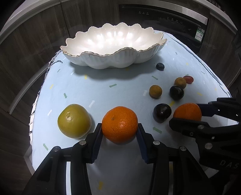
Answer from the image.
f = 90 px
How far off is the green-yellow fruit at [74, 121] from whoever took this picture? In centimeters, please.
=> About 10.0 centimeters.
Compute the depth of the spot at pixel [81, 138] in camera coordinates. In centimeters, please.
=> About 12.5 centimeters.
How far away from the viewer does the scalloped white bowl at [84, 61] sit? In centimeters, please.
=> About 14.7 centimeters.
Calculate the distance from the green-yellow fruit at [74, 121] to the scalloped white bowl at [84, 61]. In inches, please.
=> About 4.2 inches.
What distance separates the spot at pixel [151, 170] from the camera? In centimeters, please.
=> About 9.4 centimeters.
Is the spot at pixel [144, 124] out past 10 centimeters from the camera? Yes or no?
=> Yes.
